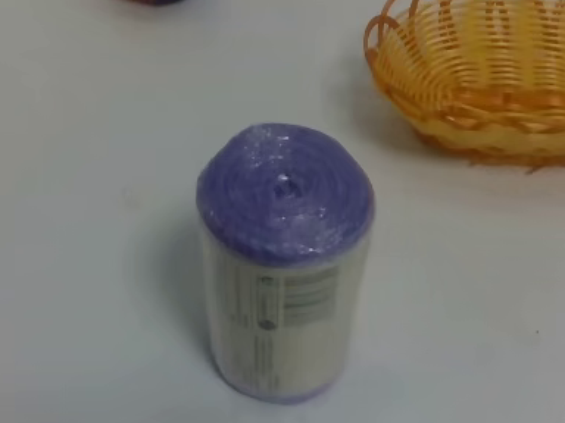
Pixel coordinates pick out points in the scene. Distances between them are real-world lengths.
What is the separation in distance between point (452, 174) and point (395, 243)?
0.057m

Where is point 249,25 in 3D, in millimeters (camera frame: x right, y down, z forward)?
(-20, -111, 545)

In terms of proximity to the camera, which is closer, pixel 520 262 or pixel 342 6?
pixel 520 262

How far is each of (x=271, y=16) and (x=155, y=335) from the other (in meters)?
0.233

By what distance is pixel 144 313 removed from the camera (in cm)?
41.1

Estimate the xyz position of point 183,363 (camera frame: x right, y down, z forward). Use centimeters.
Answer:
(-4.4, 6.7, 39.4)

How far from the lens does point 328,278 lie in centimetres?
32.4

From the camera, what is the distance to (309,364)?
0.365m

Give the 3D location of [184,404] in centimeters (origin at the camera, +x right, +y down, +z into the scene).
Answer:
(-4.2, 8.3, 38.1)

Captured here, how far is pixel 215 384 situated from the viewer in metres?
0.388

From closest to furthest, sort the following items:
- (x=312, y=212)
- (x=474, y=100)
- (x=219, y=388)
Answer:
(x=312, y=212)
(x=219, y=388)
(x=474, y=100)

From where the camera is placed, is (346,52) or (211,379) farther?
(346,52)

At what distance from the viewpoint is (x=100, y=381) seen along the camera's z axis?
0.387 metres

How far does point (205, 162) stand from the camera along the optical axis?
1.556 feet

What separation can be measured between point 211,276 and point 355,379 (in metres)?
0.089

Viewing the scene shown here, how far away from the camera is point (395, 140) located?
48.6cm

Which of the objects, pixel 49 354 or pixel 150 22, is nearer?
pixel 49 354

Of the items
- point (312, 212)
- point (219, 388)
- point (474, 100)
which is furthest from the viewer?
point (474, 100)

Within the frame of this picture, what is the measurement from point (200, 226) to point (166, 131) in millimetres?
169

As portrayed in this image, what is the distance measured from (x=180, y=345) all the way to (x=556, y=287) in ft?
0.592

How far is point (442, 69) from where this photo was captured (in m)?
0.477

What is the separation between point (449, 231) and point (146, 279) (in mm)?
151

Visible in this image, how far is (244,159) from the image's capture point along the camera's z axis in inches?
13.01
